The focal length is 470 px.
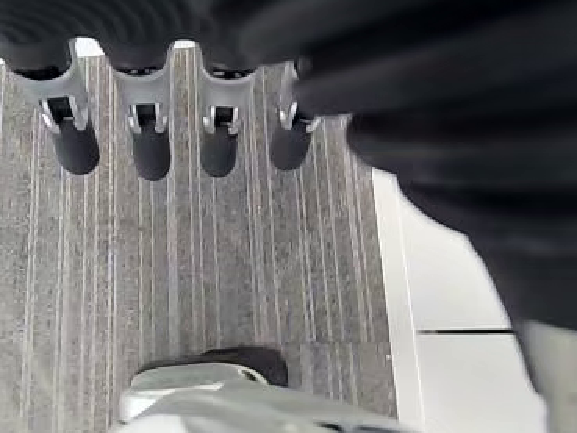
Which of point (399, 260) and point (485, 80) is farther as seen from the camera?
point (399, 260)

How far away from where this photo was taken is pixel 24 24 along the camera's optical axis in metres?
0.084

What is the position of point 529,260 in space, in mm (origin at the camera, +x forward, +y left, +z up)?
(90, -41, -7)

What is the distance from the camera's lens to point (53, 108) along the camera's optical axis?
13.4cm

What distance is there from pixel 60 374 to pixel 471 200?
64.5 cm

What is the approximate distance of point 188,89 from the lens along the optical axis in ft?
2.218

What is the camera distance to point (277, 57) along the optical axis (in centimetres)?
7.9

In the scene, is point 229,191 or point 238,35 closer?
point 238,35

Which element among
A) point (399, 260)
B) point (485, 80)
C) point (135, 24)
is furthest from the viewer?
point (399, 260)

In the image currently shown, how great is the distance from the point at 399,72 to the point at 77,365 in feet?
2.118

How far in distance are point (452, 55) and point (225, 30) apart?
0.037 metres

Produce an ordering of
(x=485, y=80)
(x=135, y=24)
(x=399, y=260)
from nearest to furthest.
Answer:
1. (x=485, y=80)
2. (x=135, y=24)
3. (x=399, y=260)

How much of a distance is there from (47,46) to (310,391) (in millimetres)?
580

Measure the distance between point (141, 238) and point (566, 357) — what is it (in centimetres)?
58.4

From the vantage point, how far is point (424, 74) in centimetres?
6.6

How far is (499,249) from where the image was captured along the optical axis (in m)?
0.091

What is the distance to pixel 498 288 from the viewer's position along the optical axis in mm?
108

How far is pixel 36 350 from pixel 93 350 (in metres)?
0.077

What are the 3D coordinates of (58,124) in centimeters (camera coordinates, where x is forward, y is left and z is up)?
(14.2, 7.3, 2.9)

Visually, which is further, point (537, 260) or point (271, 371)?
point (271, 371)

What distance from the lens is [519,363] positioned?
310 mm

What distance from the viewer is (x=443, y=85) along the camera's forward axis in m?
0.066

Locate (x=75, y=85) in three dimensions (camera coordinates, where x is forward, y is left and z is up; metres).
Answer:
(0.127, 0.061, 0.038)
